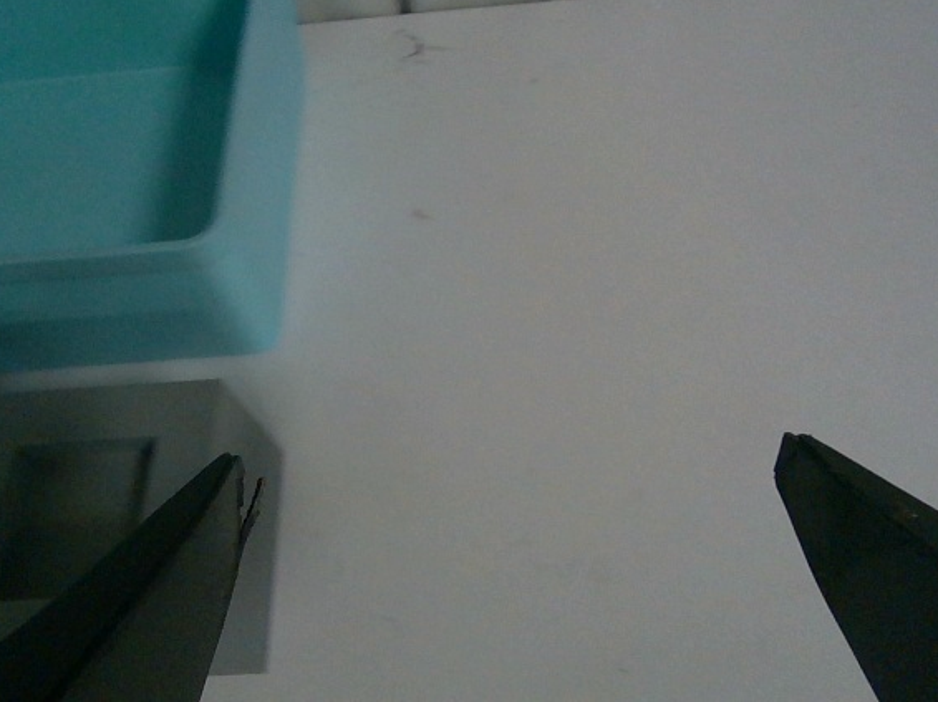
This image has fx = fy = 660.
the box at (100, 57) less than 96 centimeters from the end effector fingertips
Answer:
Yes
